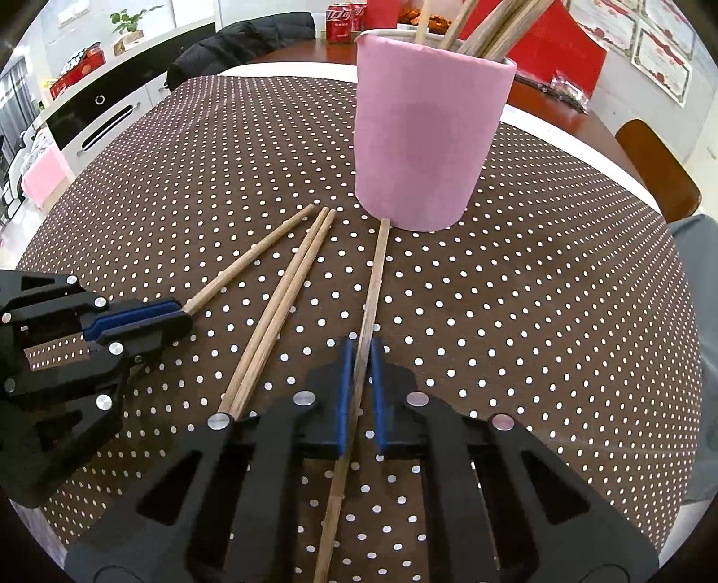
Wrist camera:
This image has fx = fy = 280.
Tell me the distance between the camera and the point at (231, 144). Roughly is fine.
Roughly 9 in
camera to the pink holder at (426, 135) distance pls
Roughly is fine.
Roughly 4 in
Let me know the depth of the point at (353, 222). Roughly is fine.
Roughly 7 in
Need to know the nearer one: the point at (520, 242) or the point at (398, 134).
The point at (398, 134)
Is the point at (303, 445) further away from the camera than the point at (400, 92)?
No
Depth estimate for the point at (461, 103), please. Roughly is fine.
Roughly 4 in
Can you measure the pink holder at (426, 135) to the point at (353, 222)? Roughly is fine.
Roughly 3 in
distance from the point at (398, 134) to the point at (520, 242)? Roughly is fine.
Roughly 4 in
